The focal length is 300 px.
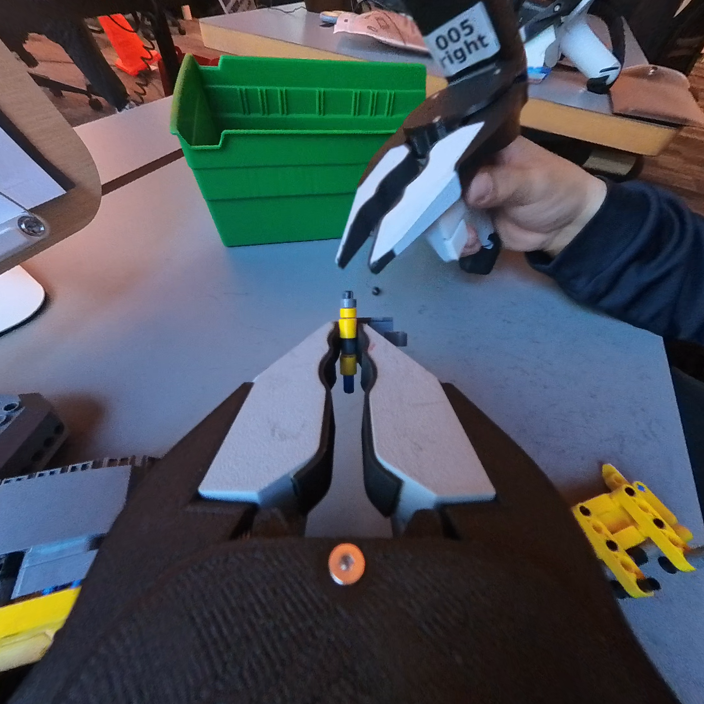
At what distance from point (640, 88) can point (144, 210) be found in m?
0.694

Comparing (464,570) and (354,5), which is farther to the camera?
(354,5)

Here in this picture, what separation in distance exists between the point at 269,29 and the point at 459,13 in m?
0.543

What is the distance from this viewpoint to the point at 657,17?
1.091m

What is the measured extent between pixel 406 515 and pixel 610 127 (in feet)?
1.871

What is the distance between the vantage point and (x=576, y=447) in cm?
20.7

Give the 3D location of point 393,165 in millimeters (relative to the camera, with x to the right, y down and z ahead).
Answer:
(27, -122, 197)

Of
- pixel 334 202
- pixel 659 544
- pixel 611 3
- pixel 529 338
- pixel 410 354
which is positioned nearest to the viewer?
pixel 659 544

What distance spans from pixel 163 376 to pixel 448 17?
0.286 metres

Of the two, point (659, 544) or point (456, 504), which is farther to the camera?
point (659, 544)

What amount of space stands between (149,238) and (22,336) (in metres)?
0.134

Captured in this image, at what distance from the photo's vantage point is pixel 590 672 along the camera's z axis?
3.9 centimetres

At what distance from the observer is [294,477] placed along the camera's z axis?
0.067m

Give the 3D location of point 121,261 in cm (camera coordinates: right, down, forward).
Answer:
(-21.3, -8.3, 27.6)

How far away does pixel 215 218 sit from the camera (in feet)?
0.891

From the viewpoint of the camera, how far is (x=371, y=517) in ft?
0.563

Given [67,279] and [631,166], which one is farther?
[631,166]

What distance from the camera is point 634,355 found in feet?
0.855

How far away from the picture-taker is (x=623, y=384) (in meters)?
0.241

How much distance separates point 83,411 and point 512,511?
24.4cm

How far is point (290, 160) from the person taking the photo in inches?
9.59

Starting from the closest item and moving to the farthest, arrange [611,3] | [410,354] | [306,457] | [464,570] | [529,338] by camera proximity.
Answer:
[464,570] < [306,457] < [410,354] < [529,338] < [611,3]

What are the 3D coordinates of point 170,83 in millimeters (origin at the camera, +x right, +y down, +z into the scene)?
(-1118, -1648, 1854)
